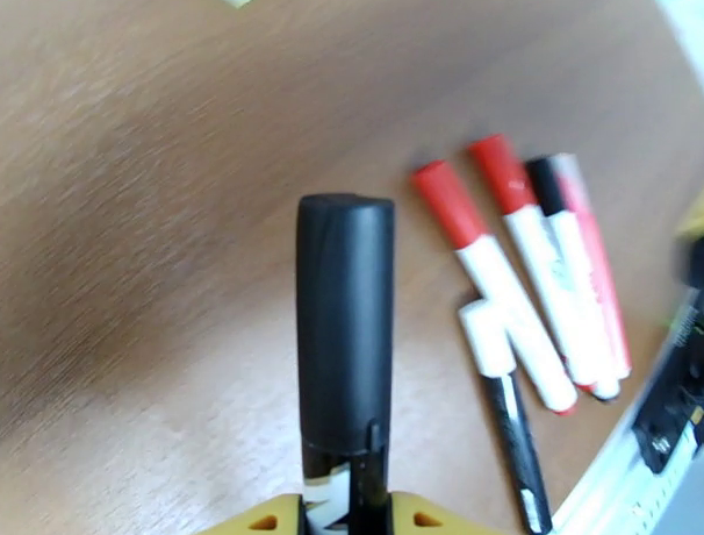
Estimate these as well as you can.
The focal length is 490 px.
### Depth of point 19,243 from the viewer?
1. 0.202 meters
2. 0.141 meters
2

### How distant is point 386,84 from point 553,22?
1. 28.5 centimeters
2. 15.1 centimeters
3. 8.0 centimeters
2

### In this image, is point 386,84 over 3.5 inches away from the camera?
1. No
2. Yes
2

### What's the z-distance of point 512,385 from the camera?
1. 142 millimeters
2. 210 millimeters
2

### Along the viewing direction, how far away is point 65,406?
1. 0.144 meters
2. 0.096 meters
1

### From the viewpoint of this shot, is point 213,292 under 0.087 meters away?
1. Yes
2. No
2

